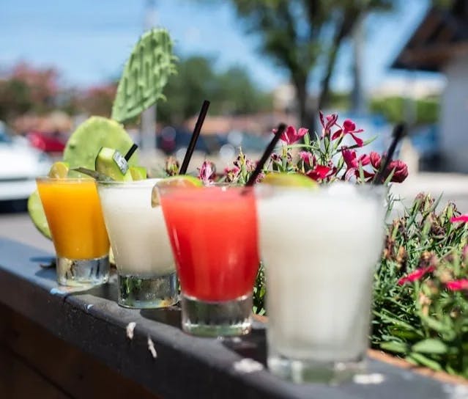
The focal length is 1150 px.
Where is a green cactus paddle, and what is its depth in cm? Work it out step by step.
Position in the image: (144, 75)
Edges: (121, 122), (166, 31)
Apparent size = √((166 - 121)² + (122 - 31)²) = 102 px
Physical size ≈ 10.0 cm
Depth = focal length · physical size / apparent size = 1150 · 10.0 / 102 = 112.7 cm
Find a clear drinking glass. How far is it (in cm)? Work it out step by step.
Position in the image: (318, 277)
Edges: (314, 380), (323, 188)
Apparent size = √((323 - 314)² + (380 - 188)²) = 192 px
Physical size ≈ 12.1 cm
Depth = focal length · physical size / apparent size = 1150 · 12.1 / 192 = 72.5 cm
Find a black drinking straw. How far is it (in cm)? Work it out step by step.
Position in the image: (194, 137)
Edges: (182, 174), (207, 100)
Apparent size = √((207 - 182)² + (174 - 100)²) = 78 px
Physical size ≈ 6.1 cm
Depth = focal length · physical size / apparent size = 1150 · 6.1 / 78 = 89.9 cm
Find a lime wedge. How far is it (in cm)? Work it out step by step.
Position in the image: (289, 180)
Edges: (264, 178), (318, 184)
Apparent size = √((318 - 264)² + (184 - 178)²) = 54 px
Physical size ≈ 3.6 cm
Depth = focal length · physical size / apparent size = 1150 · 3.6 / 54 = 76.7 cm
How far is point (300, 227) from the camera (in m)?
0.717
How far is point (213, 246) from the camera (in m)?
0.788
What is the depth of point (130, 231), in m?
0.881
